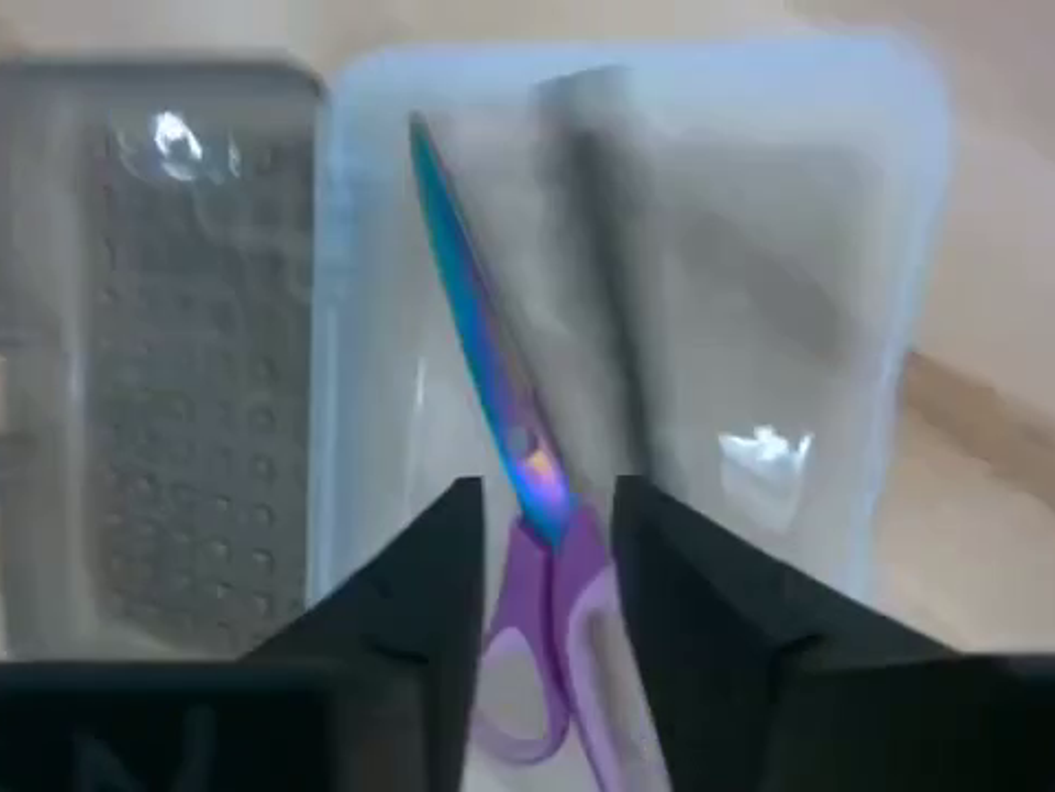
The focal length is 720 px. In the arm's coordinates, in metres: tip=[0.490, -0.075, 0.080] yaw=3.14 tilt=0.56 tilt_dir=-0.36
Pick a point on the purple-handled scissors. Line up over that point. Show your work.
Purple-handled scissors: at (539, 480)
Going straight down, the gripper lands at: (711, 422)
Gap right in the image: about -0.038 m
Gap up in the image: about -0.015 m
Image right, in the arm's axes = (cos(yaw), sin(yaw)) = (cos(3.14), sin(3.14)) = (-1.000, 0.002)
Image up, in the arm's axes = (-sin(yaw), cos(yaw)) = (-0.002, -1.000)
Move = gap right * image right + gap up * image up = -0.038 * (-1.000, 0.002) + (-0.015) * (-0.002, -1.000) = (0.038, 0.015) m
Target = tip + move = (0.490, -0.075) + (0.038, 0.015) = (0.528, -0.060) m
Length of the move = sqrt(0.038^2 + 0.015^2) = 0.041 m
Lined up to begin with (within 0.02 m)? 0.041 >= 0.02, so no
